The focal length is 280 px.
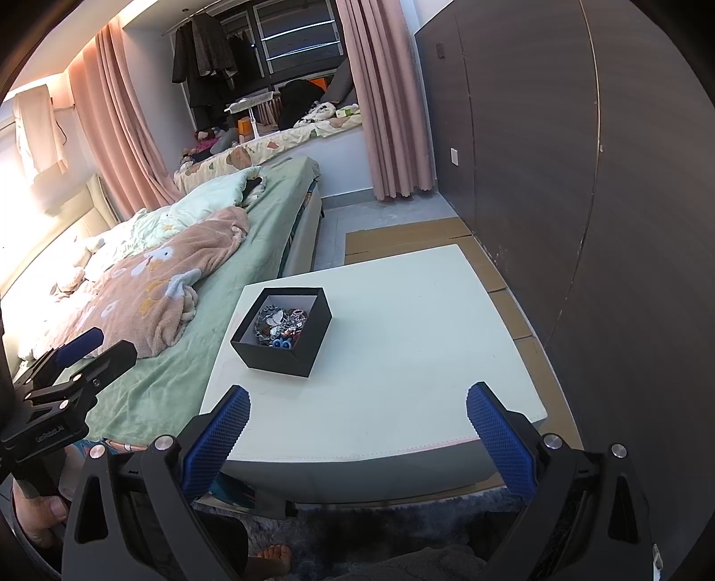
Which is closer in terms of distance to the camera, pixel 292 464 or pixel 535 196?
pixel 292 464

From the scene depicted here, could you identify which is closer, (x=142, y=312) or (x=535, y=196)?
(x=142, y=312)

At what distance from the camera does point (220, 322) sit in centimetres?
49.2

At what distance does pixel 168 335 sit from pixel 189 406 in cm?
18.9

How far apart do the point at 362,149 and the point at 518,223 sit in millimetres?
1255

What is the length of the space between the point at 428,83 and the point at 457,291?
1.651 m

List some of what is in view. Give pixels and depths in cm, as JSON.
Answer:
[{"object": "dark rug", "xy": [402, 523], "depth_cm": 49.6}, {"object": "jewelry", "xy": [282, 329], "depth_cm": 40.4}]

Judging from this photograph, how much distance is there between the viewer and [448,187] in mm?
1570

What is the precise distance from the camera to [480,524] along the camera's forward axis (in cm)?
44.4

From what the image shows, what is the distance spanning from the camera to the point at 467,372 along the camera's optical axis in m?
0.308

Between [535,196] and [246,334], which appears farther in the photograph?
[535,196]

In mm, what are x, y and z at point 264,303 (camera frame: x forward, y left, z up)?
(425, 150, 5)

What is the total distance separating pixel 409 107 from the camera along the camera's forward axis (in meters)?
1.357

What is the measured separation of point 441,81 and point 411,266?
1327mm

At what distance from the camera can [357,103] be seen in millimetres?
1499

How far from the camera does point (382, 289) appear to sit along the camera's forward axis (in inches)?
18.07

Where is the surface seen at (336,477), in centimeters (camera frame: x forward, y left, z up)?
(31.8, 2.9, -23.0)

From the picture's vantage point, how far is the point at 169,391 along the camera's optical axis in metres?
0.375
